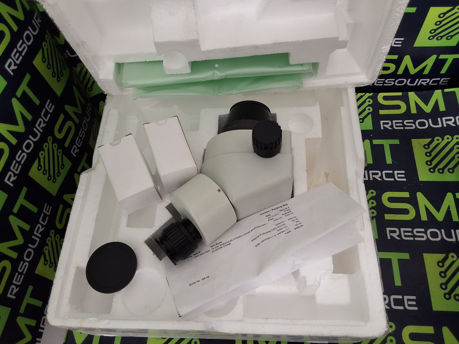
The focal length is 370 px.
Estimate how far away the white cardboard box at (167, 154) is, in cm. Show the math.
Endpoints: (158, 121), (182, 184)
Actual span ≈ 8.1 cm
Span in the image = √((182 − 158)² + (184 − 121)²) = 67 px
Depth = focal length × actual span ÷ span in the image = 370 × 8.1 ÷ 67 = 44.7 cm
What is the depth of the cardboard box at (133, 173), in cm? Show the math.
Endpoints: (115, 141), (142, 207)
Actual span ≈ 8.4 cm
Span in the image = √((142 − 115)² + (207 − 141)²) = 71 px
Depth = focal length × actual span ÷ span in the image = 370 × 8.4 ÷ 71 = 43.8 cm
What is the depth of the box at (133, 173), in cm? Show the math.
Endpoints: (115, 141), (143, 207)
Actual span ≈ 8.4 cm
Span in the image = √((143 − 115)² + (207 − 141)²) = 72 px
Depth = focal length × actual span ÷ span in the image = 370 × 8.4 ÷ 72 = 43.2 cm
